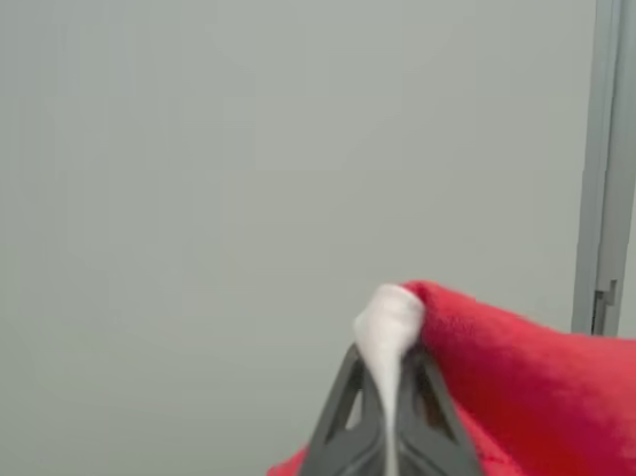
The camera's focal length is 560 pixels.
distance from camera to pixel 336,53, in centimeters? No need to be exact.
63 cm.
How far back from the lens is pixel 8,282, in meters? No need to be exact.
0.67 m.
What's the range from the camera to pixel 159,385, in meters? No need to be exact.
0.69 m.
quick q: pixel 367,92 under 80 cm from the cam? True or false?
True.
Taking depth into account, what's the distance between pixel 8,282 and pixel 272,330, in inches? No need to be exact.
12 in.
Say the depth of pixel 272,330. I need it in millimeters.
679 mm.
